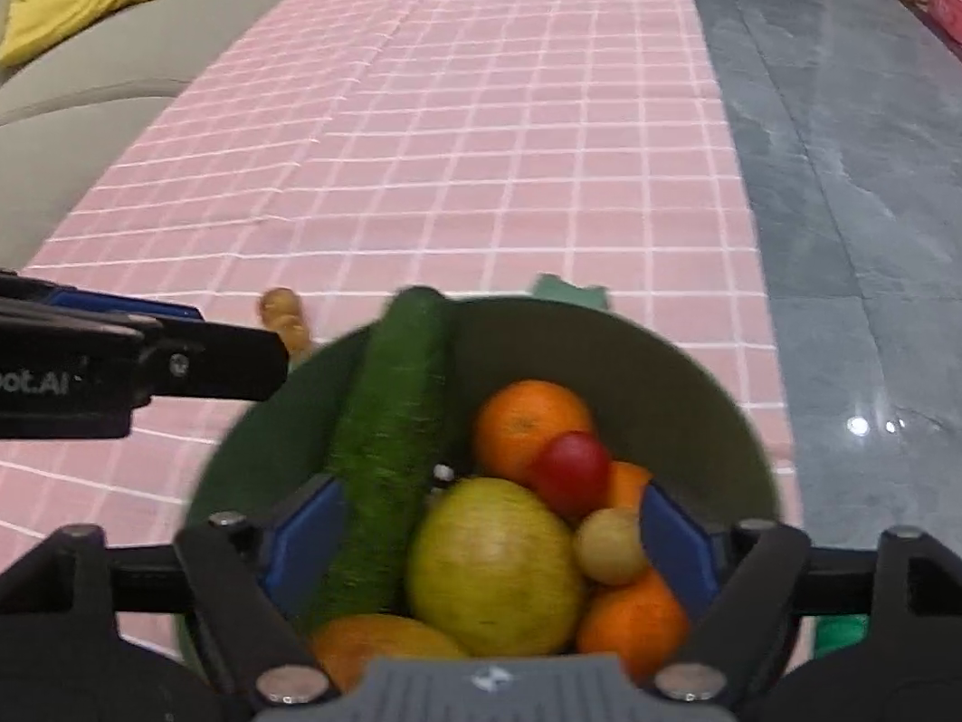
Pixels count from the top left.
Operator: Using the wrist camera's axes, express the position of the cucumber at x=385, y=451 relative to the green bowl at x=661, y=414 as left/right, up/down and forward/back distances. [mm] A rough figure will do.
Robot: left: 99, then down: 11, then back: 15
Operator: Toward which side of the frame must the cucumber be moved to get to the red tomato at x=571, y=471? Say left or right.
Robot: right
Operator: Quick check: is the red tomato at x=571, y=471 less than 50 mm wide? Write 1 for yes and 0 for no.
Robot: 1
